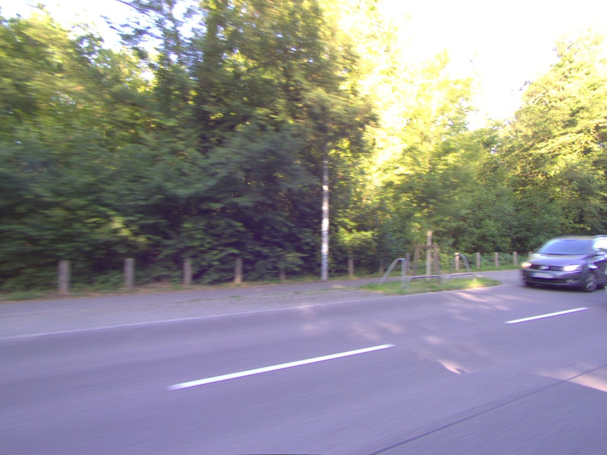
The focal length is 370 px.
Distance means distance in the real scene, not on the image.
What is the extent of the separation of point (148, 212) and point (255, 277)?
4.01 meters

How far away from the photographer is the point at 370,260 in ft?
52.3

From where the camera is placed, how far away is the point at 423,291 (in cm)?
997

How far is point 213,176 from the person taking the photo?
10059mm

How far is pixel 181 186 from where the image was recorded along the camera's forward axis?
9840 millimetres

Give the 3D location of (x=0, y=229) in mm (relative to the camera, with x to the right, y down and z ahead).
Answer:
(-7529, 44, 8879)

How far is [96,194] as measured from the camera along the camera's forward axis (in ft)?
33.9

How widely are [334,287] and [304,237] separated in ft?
9.50

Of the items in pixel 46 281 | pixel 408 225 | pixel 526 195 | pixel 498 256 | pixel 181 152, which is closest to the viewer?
pixel 46 281

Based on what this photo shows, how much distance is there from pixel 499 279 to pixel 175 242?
10761mm

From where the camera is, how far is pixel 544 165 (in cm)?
2802

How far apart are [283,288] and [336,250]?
4.74 m

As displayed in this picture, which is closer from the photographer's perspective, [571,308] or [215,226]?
[571,308]

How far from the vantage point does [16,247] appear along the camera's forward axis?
8.72 m

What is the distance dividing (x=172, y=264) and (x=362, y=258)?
760 cm

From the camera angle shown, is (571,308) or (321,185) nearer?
(571,308)

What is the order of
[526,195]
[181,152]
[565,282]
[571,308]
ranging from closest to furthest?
[571,308] < [181,152] < [565,282] < [526,195]

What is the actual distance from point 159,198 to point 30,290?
3.93 meters

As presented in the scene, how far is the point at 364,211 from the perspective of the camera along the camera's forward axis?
15707mm

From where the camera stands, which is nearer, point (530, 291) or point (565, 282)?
point (530, 291)

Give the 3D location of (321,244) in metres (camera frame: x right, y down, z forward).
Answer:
(0.60, 0.58, 13.28)

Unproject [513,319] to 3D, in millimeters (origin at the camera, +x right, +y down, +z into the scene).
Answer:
(3724, 1571, 6848)

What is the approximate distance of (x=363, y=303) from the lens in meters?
8.12
